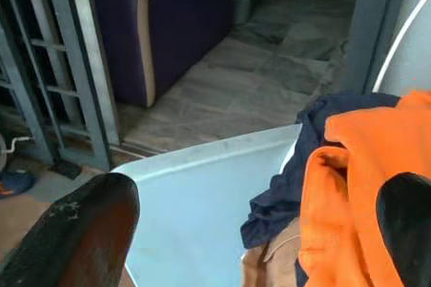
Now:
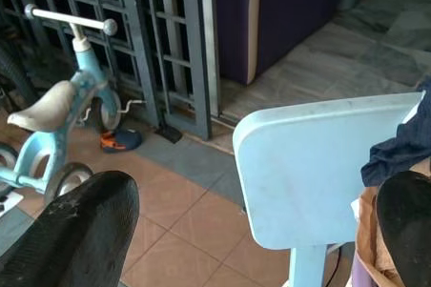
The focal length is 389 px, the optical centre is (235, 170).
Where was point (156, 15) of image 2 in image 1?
[32, 43]
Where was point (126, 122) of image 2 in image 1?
[14, 162]
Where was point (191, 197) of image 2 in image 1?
hidden
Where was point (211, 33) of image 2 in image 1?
[98, 59]
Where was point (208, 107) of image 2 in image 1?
[105, 137]
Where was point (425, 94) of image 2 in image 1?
[301, 131]
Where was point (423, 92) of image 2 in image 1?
[301, 125]
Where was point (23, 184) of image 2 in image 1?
out of view
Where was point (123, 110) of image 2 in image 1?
[8, 149]
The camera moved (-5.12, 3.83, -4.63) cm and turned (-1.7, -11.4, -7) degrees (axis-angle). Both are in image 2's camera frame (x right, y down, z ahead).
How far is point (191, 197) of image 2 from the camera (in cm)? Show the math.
Same point in image 1: hidden, so can't triangulate
Depth by eye ~ 118.1 cm
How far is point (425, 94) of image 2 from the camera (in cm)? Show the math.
Same point in image 1: (301, 131)
Lens distortion: small
Without the rotation = (301, 131) rotated by (1.7, 11.4, 7) degrees = (390, 130)
Parallax in y = 130 - 94 = 36 px
Pixels from centre = 130 - 170 = -40 px
Depth = (focal length * move down - pixels from centre * move ahead) / parallax = (389 * 3.83 - (-40) * (-4.63)) / 36 = (1489.87 - 185.2) / 36 = 1304.67 / 36 = 36.2 cm
